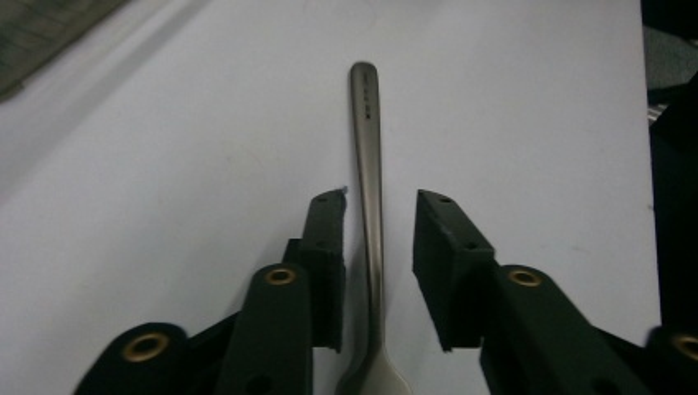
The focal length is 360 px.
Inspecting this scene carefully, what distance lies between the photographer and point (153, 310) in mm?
110

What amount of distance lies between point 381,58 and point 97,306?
6.10 inches

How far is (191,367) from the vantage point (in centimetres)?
5.9

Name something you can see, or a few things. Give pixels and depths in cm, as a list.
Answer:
- metal utensil handle (367, 165): 14.1 cm

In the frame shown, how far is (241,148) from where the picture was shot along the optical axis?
142 mm

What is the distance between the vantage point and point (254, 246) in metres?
0.124

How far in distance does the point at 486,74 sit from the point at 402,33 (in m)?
0.049

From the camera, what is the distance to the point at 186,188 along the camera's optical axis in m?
0.132

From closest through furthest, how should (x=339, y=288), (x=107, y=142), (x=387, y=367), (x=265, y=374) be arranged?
(x=265, y=374)
(x=339, y=288)
(x=387, y=367)
(x=107, y=142)

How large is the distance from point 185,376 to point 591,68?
23.0cm

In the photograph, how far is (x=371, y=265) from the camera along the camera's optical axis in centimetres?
12.2

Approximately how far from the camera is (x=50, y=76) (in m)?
0.150

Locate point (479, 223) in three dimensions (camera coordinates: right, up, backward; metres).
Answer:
(0.051, -0.010, -0.137)

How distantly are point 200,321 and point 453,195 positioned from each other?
0.102m

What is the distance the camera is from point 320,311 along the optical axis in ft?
0.251

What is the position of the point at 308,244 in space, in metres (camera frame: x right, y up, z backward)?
(-0.008, -0.010, -0.076)

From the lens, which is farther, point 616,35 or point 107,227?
point 616,35

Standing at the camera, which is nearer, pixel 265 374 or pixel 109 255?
pixel 265 374
